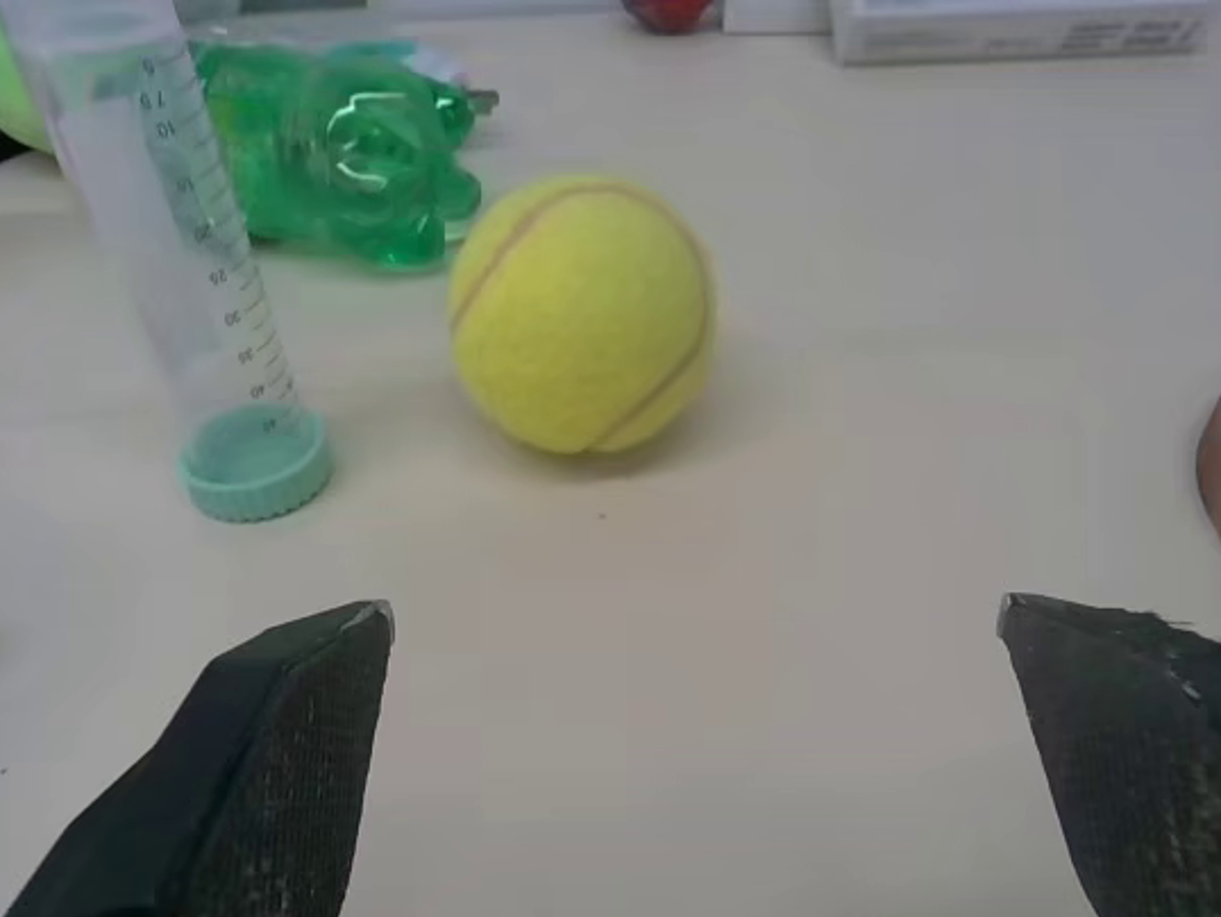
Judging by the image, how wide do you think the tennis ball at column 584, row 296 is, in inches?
2.3
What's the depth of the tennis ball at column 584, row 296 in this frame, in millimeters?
189
